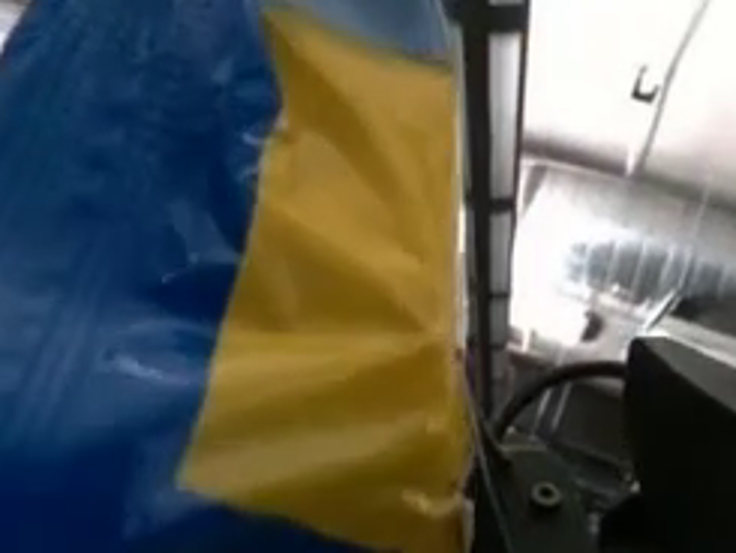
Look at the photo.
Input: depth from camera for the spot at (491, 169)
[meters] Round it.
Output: 2.9 meters or so.
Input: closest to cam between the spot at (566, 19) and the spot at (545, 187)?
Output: That's the spot at (566, 19).
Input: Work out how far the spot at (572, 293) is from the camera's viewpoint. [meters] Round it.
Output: Around 4.6 meters.
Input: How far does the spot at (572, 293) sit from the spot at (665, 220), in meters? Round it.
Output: My estimate is 0.7 meters.
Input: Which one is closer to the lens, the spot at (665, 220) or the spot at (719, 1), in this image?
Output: Looks like the spot at (719, 1).
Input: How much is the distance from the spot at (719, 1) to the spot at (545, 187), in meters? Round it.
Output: approx 1.4 meters
